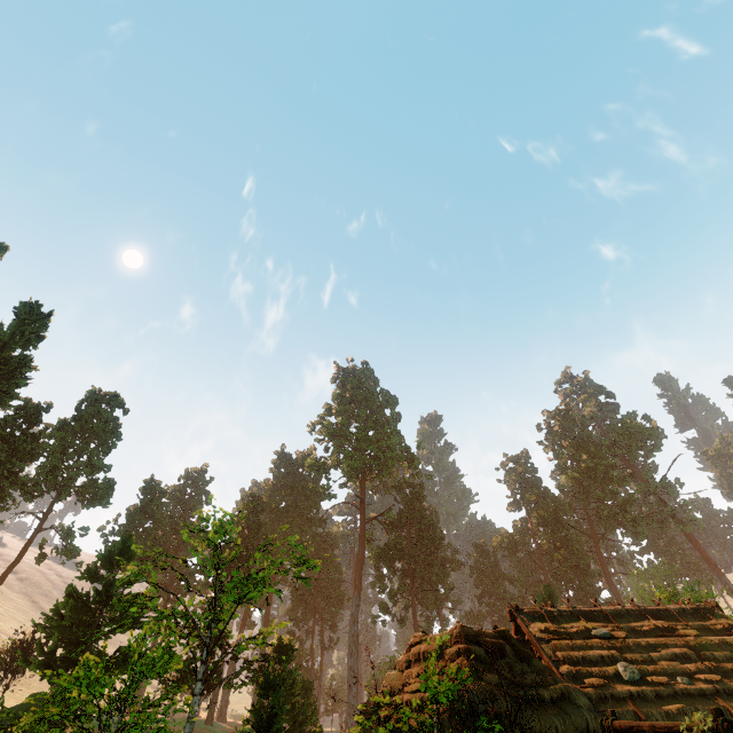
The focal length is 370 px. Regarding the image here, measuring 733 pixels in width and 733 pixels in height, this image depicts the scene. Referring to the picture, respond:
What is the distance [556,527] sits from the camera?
2151 inches

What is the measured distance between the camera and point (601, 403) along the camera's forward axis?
235 feet

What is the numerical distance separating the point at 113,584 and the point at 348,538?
161 ft

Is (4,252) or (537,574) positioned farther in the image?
(537,574)

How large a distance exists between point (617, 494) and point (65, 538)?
70.8 metres

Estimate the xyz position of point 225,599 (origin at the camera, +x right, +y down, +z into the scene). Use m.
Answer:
(-6.54, 10.78, 16.95)

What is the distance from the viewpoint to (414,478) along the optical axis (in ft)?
191

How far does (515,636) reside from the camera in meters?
20.3

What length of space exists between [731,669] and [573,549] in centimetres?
3871

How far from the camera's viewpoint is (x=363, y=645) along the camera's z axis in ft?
235

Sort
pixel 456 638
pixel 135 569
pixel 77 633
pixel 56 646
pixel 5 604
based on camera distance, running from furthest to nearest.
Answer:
pixel 5 604, pixel 77 633, pixel 56 646, pixel 135 569, pixel 456 638

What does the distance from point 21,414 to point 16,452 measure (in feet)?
17.2

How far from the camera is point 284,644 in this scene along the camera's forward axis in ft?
95.2

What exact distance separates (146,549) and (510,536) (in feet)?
167

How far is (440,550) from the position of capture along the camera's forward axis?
57844 millimetres

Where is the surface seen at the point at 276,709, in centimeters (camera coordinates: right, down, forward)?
(-489, 1867, 1995)

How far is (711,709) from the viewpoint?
6621 mm

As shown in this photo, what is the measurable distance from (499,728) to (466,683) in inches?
65.4

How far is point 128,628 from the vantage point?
81.3ft

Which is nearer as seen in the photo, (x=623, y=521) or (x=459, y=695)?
(x=459, y=695)

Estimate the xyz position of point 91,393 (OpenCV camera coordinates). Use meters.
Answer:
(-35.82, 3.50, 47.66)

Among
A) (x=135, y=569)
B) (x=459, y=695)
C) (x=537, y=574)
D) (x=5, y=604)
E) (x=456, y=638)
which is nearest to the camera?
(x=459, y=695)

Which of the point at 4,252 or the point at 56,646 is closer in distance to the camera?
the point at 56,646
